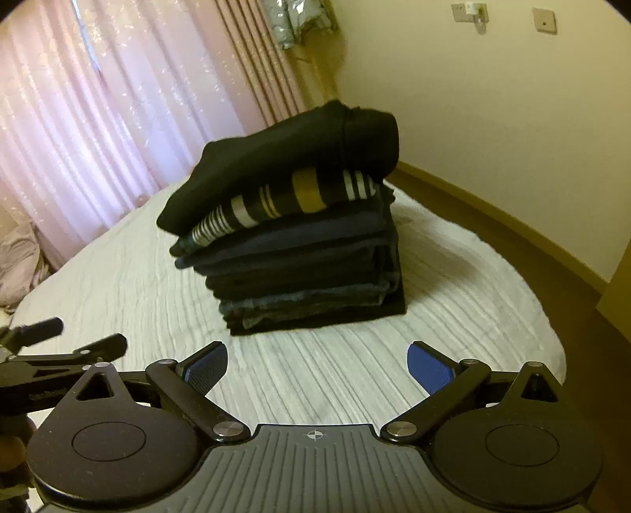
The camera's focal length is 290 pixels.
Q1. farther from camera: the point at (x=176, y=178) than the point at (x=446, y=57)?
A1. Yes.

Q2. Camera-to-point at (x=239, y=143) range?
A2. 0.440 metres.

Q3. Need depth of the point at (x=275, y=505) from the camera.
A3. 0.040 metres.

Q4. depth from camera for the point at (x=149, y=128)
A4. 1.524 metres.

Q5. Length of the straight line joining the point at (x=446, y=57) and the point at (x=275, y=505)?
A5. 1.583 metres.

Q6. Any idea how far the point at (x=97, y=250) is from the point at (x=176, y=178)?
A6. 0.838 metres.

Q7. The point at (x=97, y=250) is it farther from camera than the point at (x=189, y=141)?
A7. No.

